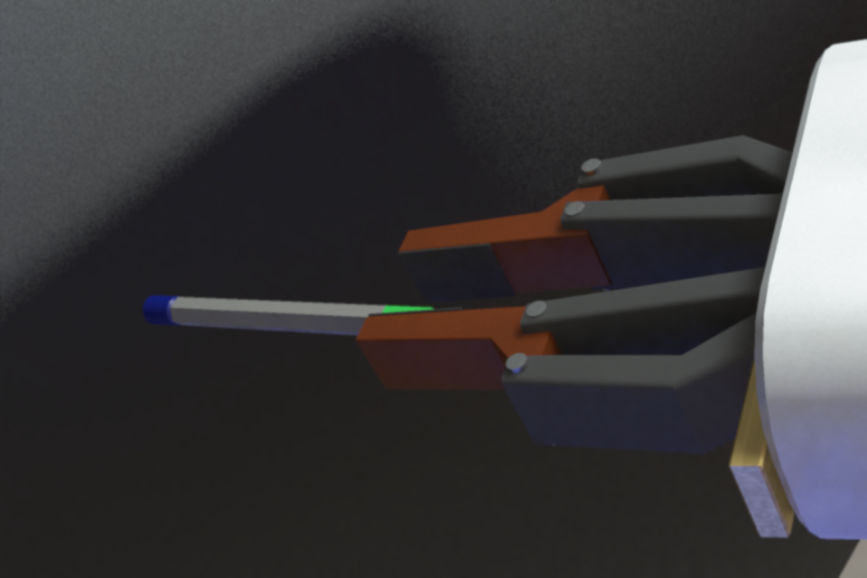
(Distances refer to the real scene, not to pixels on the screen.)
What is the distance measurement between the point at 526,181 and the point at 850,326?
30.9cm

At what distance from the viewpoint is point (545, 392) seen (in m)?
0.28

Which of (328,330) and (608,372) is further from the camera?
(328,330)

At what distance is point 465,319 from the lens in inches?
11.97

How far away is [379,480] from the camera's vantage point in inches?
23.45

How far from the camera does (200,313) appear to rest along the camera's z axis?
0.36 metres

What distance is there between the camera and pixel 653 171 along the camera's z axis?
0.31m

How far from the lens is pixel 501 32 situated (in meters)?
0.47

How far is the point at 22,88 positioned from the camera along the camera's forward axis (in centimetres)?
34.6

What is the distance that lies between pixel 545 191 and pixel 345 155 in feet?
0.40

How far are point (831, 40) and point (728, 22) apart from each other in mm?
98

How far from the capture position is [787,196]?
0.26 metres

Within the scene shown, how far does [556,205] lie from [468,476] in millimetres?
349

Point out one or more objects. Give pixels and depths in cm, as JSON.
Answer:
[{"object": "pencil", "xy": [263, 314], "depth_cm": 34.8}]

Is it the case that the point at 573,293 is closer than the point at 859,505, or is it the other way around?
the point at 859,505

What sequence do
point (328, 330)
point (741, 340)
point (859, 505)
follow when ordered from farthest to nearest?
1. point (328, 330)
2. point (741, 340)
3. point (859, 505)

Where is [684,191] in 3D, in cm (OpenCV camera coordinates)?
(5.7, -2.2, 31.4)

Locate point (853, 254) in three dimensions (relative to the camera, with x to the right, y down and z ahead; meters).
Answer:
(0.072, -0.006, 0.239)
